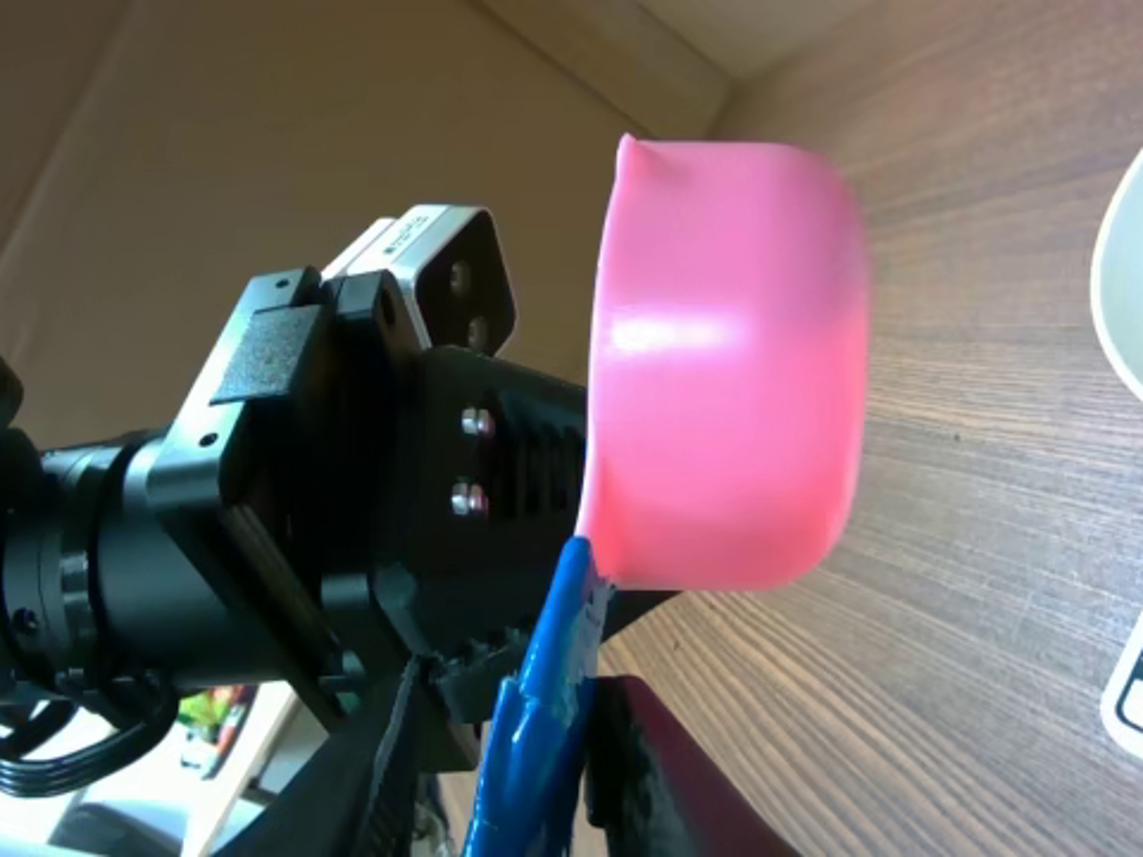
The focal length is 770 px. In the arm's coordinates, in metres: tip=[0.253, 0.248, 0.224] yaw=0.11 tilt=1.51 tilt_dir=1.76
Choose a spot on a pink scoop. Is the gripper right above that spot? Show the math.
Pink scoop: pixel (729, 322)
Going straight down, the gripper lands: below the picture
Offset right in the picture ~ 0.048 m
Offset up in the picture ~ 0.029 m
Picture right, in the arm's axes = (cos(yaw), sin(yaw)) = (cos(0.11), sin(0.11)) = (0.994, 0.110)
Picture up, in the arm's axes = (-sin(yaw), cos(yaw)) = (-0.110, 0.994)
Move = offset right * picture right + offset up * picture up = 0.048 * (0.994, 0.110) + 0.029 * (-0.110, 0.994) = (0.045, 0.034) m
Target = tip + move = (0.253, 0.248) + (0.045, 0.034) = (0.298, 0.282) m
Length of the move = sqrt(0.045**2 + 0.034**2) = 0.056 m
Lined up (within 0.02 m)? 0.056 >= 0.02, so no
